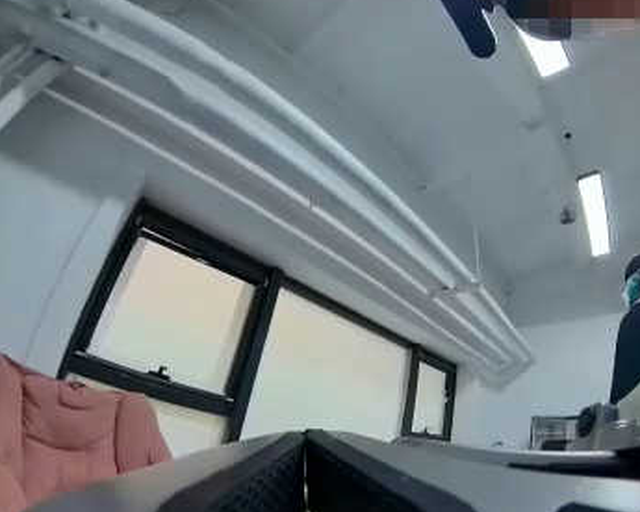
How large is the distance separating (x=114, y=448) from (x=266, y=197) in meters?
1.353

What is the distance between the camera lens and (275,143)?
3.985 feet

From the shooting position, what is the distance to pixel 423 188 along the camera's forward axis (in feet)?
8.281

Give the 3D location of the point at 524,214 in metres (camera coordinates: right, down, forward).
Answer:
(2.200, -0.491, 2.710)

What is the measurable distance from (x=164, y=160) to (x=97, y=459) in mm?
1277

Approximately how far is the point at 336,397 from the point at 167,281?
4.446 ft

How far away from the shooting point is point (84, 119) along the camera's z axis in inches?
39.24

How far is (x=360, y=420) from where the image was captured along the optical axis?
74.51 inches

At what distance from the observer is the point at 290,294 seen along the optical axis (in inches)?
72.30

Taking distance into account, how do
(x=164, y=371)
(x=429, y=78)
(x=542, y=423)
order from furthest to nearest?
1. (x=542, y=423)
2. (x=429, y=78)
3. (x=164, y=371)

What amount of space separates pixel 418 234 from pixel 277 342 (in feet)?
3.423

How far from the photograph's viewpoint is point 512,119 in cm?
196.2

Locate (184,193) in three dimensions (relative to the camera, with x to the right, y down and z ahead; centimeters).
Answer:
(-65.7, -31.7, 127.8)

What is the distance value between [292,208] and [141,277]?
0.895 m

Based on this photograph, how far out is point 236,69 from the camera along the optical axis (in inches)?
36.75

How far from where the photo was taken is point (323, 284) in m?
1.815

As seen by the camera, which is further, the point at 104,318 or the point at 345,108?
the point at 345,108

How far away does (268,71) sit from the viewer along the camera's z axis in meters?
1.666

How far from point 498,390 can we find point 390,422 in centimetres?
205.0

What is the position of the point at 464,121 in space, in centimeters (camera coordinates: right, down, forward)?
(117.8, -111.0, 209.2)

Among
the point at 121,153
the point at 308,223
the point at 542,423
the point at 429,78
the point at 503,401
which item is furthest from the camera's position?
the point at 503,401

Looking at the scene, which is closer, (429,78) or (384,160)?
(429,78)
